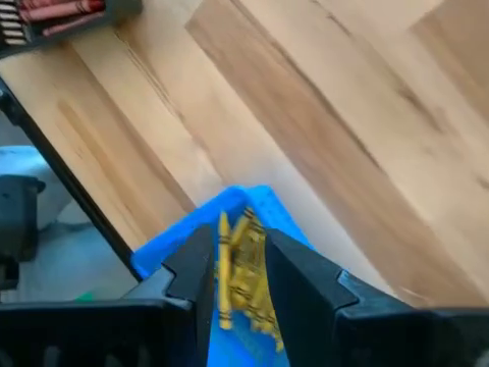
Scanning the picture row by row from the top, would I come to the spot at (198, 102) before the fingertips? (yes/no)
yes
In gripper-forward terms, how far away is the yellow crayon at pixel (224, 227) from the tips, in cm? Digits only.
13.4
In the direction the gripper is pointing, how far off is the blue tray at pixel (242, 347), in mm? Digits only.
107
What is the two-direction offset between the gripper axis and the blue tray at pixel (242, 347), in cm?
1.1 right, then 16.0 down
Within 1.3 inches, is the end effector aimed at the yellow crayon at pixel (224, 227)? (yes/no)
no
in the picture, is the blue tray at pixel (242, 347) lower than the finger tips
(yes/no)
yes
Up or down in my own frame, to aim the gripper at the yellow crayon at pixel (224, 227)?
down
